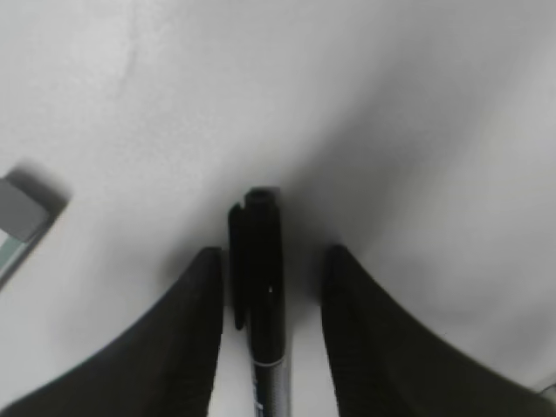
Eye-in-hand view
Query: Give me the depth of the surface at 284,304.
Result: about 116 millimeters
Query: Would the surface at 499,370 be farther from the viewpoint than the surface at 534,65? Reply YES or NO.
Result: YES
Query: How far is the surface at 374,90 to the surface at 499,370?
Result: about 98 millimeters
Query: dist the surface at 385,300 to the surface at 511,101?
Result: about 53 millimeters
